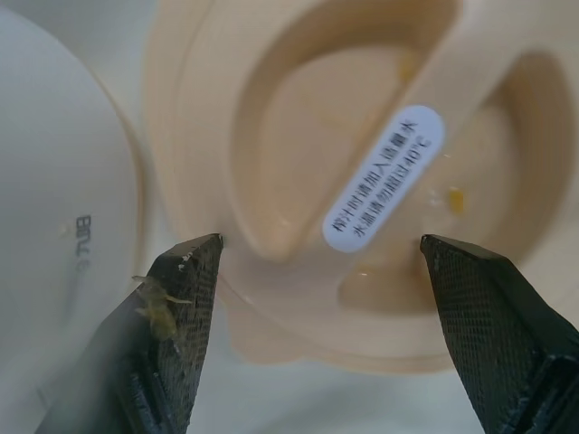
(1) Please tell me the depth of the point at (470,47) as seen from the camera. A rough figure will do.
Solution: 7 cm
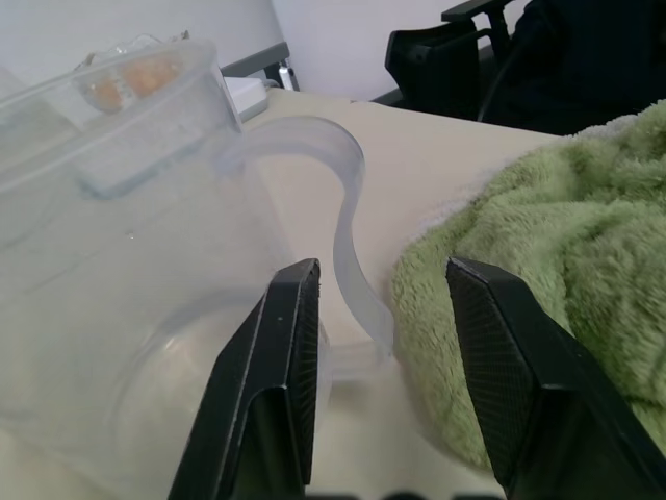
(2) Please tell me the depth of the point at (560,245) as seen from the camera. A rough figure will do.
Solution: 11 cm
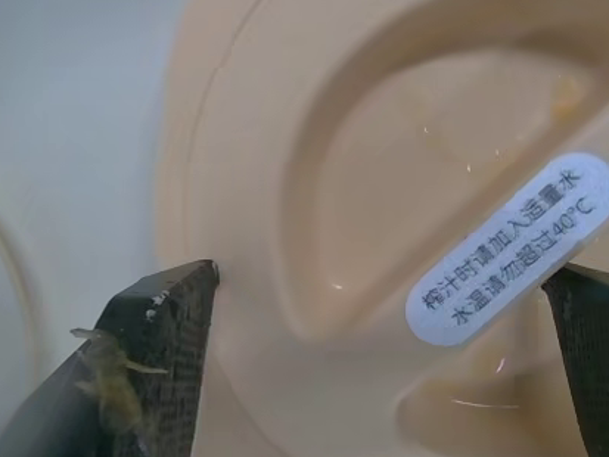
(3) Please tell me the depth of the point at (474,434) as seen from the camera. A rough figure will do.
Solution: 10 cm
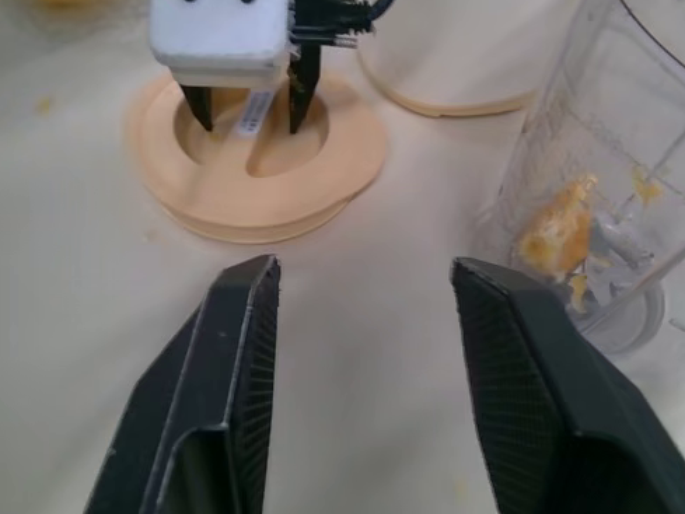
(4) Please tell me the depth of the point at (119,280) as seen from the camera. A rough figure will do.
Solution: 25 cm
